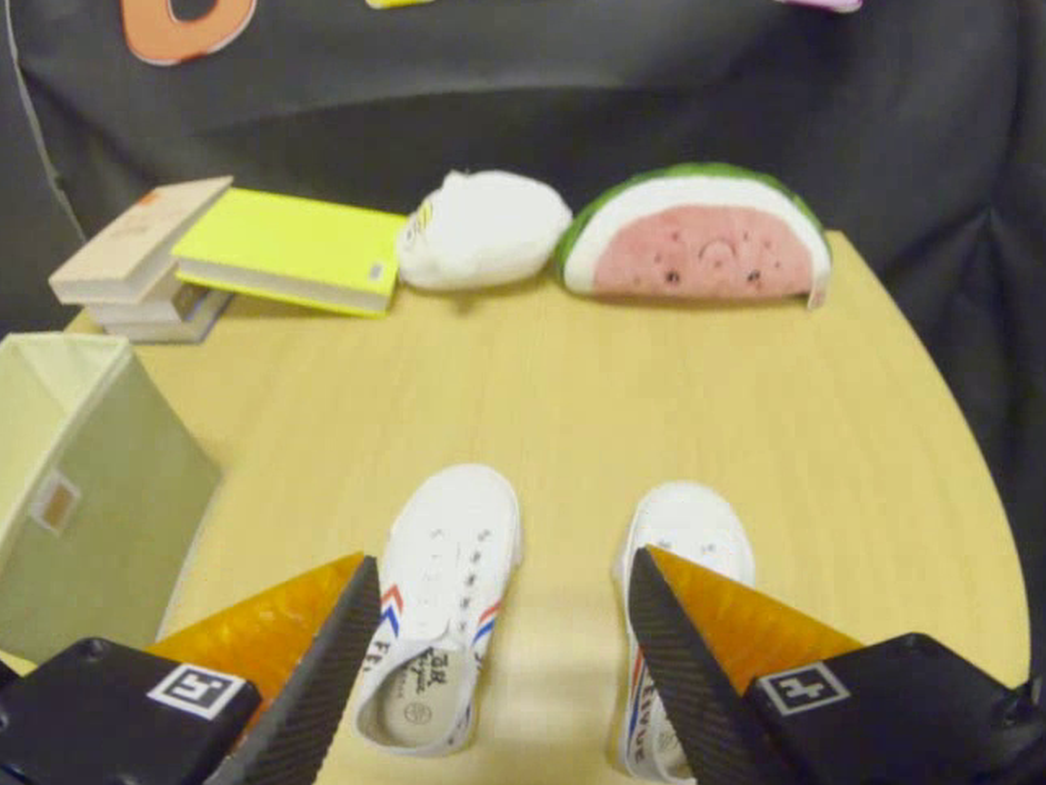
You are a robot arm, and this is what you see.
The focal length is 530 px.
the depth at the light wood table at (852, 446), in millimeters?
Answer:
~348 mm
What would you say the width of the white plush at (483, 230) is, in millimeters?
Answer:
~182 mm
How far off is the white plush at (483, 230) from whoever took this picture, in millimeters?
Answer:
~514 mm
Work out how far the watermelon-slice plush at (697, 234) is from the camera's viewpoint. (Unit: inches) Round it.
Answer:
~19 in
